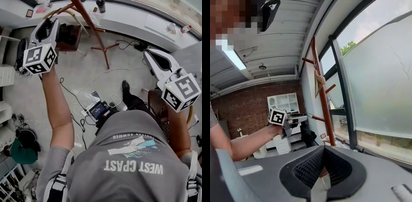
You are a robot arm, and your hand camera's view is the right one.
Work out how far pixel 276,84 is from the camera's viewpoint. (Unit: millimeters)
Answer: The camera is 2796 millimeters from pixel 276,84.
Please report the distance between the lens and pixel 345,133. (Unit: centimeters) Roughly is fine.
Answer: I'd estimate 138 centimeters.
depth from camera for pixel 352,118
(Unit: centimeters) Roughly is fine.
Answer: The depth is 99 centimeters.
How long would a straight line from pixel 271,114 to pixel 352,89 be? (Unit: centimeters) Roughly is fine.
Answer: I get 112 centimeters.
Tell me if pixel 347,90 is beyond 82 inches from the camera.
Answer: Nope
